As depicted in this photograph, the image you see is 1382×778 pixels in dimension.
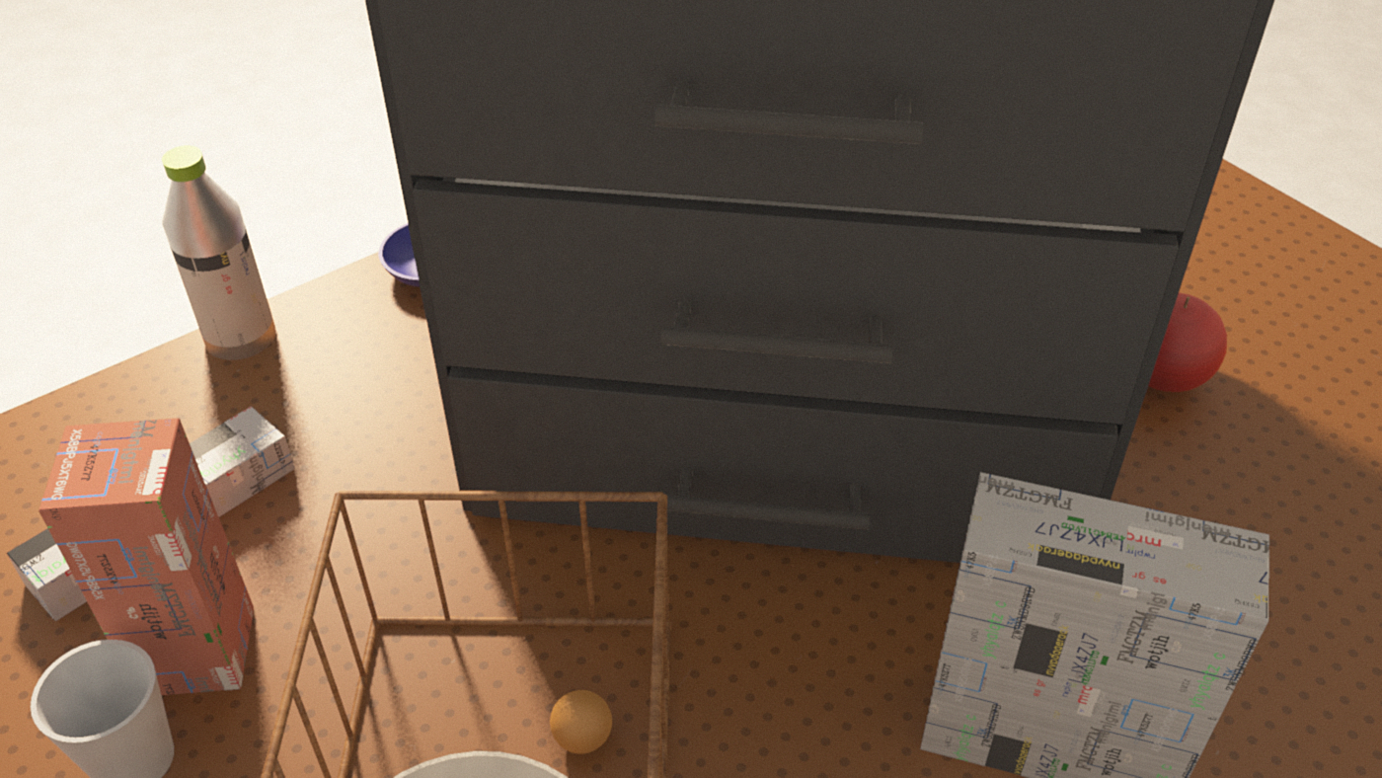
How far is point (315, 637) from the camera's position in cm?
79.9

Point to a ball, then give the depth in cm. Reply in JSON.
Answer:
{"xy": [580, 722], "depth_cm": 85.1}

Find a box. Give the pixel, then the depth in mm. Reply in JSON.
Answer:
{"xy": [150, 550], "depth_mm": 803}

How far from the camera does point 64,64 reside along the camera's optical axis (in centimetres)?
310.0

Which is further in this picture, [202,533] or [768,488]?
[768,488]

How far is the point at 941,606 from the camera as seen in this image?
957mm

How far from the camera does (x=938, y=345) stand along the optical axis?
82.8 cm

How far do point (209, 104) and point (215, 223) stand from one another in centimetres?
211.1

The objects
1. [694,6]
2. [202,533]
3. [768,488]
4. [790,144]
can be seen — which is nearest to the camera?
[694,6]

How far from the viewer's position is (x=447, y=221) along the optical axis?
31.85 inches

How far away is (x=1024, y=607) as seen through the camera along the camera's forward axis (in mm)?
748

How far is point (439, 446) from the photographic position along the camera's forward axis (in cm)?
106.9

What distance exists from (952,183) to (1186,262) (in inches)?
5.88

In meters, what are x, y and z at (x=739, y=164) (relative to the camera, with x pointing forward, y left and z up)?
(0.753, -0.027, 0.125)

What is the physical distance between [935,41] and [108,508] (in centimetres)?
52.7

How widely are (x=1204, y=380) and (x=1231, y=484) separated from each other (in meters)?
0.090

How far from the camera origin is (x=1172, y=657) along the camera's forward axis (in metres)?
0.740

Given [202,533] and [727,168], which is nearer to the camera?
[727,168]

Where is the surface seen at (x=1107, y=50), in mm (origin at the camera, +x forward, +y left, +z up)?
(676, -208, 169)
